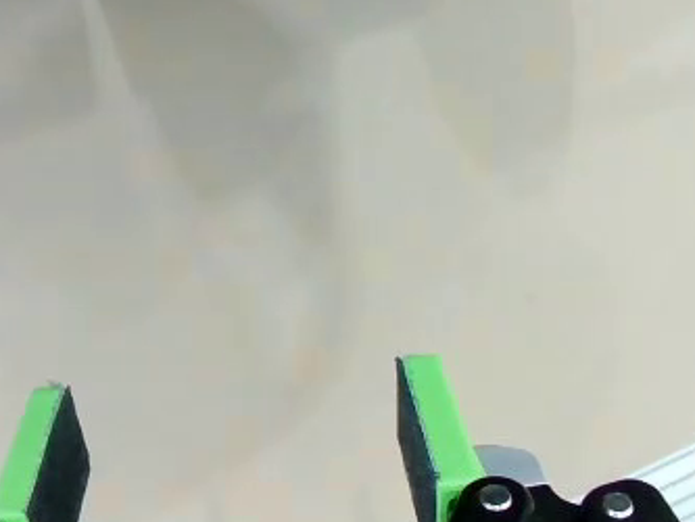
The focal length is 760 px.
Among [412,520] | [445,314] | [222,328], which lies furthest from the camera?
[412,520]

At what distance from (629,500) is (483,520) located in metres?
0.023

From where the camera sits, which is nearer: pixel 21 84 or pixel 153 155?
pixel 21 84

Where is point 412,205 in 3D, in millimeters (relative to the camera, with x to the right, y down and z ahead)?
(31, -25, 355)

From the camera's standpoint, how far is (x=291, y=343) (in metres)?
0.368

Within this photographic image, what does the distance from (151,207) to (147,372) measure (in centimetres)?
8.4

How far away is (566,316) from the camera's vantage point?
1.308 ft

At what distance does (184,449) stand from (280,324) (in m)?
0.086

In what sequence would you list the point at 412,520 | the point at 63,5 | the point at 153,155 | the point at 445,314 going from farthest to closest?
the point at 412,520 → the point at 445,314 → the point at 153,155 → the point at 63,5

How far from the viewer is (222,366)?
0.364 metres

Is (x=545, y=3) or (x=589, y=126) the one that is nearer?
(x=545, y=3)

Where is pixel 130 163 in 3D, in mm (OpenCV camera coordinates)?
(-94, -42, 318)

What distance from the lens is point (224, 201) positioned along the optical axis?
334mm

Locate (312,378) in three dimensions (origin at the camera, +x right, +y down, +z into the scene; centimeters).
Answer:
(-1.7, 5.9, 37.8)

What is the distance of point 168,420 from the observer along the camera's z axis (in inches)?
14.54

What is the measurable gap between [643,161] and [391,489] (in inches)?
8.78

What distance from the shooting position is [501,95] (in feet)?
1.129

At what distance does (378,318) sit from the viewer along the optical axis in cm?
37.3

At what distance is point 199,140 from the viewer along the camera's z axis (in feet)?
1.053

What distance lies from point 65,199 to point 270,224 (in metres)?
0.093

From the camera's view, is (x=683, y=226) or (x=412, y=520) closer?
(x=683, y=226)

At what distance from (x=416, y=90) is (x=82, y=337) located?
0.193m

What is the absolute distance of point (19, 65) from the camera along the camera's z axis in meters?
0.290
